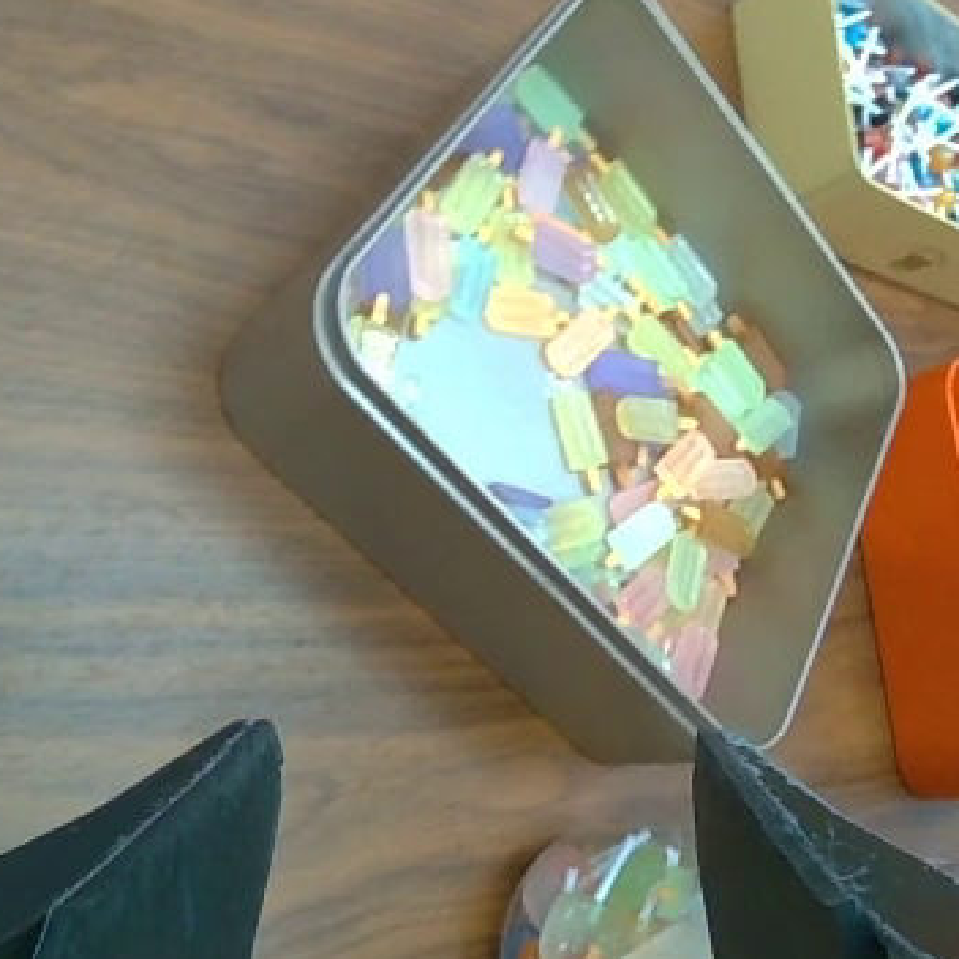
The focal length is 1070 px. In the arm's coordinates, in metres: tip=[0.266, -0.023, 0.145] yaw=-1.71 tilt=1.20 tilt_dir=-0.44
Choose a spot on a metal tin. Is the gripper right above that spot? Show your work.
Metal tin: pixel (298, 399)
Spot straight below the gripper: (152, 786)
Error right in the picture ≈ 0.016 m
Error up in the picture ≈ 0.091 m
Picture right, in the arm's axes = (cos(yaw), sin(yaw)) = (cos(-1.71), sin(-1.71)) = (-0.139, -0.990)
Picture up, in the arm's axes = (-sin(yaw), cos(yaw)) = (0.990, -0.139)
Move = error right × picture right + error up × picture up = 0.016 × (-0.139, -0.990) + 0.091 × (0.990, -0.139) = (0.088, -0.028) m
New position = tip + move = (0.266, -0.023) + (0.088, -0.028) = (0.354, -0.051) m
Distance to move = √(0.088² + (-0.028)²) = 0.092 m
Lined up (within 0.02 m)? 0.092 ≥ 0.02, so no
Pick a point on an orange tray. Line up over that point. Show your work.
Orange tray: pixel (941, 608)
Spot straight below the gripper: (152, 786)
Error right in the picture ≈ 0.309 m
Error up in the picture ≈ 0.081 m
Picture right, in the arm's axes = (cos(yaw), sin(yaw)) = (cos(-1.71), sin(-1.71)) = (-0.139, -0.990)
Picture up, in the arm's axes = (-sin(yaw), cos(yaw)) = (0.990, -0.139)
Move = error right × picture right + error up × picture up = 0.309 × (-0.139, -0.990) + 0.081 × (0.990, -0.139) = (0.037, -0.317) m
New position = tip + move = (0.266, -0.023) + (0.037, -0.317) = (0.303, -0.340) m
Distance to move = √(0.037² + (-0.317)²) = 0.319 m
Lined up before the move (within 0.02 m)? 0.319 ≥ 0.02, so no
